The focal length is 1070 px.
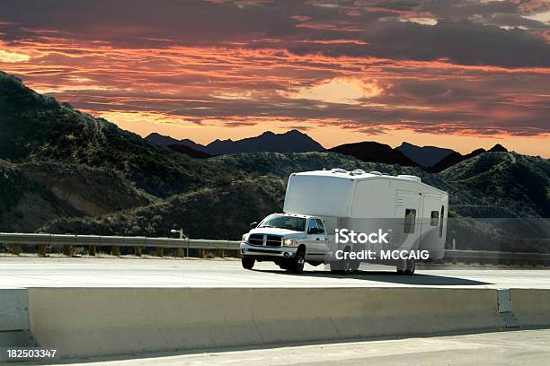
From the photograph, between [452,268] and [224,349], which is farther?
[452,268]

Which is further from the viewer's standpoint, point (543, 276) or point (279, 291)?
point (543, 276)

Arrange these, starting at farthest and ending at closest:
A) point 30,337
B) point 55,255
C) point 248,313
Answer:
point 55,255 → point 248,313 → point 30,337

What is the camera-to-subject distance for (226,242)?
4462cm

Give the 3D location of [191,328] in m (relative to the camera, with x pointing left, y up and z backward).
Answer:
(1.08, -1.90, -13.88)

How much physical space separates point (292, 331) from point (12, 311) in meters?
4.76

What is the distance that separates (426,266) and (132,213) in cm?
3266

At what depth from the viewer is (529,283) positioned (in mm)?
36031

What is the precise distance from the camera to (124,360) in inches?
496

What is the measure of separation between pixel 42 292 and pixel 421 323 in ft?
25.3

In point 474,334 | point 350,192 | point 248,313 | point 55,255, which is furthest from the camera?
point 55,255

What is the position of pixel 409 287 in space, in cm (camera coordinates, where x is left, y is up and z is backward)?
(-228, -177, -1806)

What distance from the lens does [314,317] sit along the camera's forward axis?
51.9 ft

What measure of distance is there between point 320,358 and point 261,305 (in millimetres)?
1422

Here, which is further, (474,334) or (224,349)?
(474,334)

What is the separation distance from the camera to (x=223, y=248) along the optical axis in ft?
146

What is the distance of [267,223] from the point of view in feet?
106

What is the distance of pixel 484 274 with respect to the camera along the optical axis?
41.2 meters

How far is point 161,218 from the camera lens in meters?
72.4

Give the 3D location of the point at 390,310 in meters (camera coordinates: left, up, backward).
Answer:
(-1.87, -2.07, -17.28)

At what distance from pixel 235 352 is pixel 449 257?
129 ft

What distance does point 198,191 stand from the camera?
260 ft

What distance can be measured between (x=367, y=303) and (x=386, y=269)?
23120 millimetres
